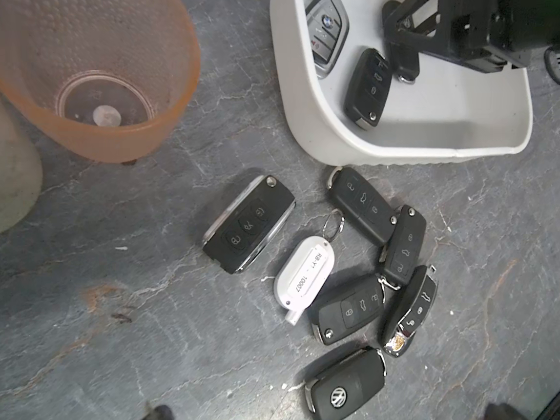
Input: What distance separates point [432, 345] from point [123, 105] in centimeters?
Output: 29.6
Input: closest to cam between point [180, 188] and point [465, 201]?
Output: point [180, 188]
Input: which is nearer, point [116, 355] or point [432, 345]
Output: point [116, 355]
